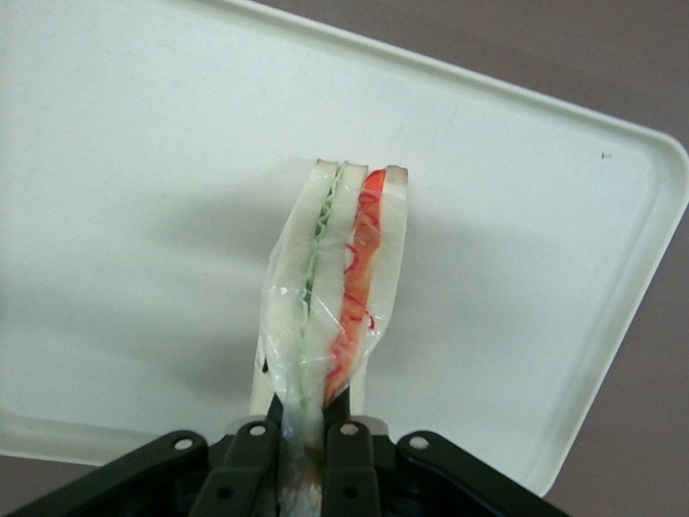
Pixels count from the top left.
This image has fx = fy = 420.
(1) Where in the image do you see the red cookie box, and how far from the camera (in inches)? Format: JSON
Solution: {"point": null, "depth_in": null}
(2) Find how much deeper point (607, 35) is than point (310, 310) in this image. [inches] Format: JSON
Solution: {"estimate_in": 2.6}
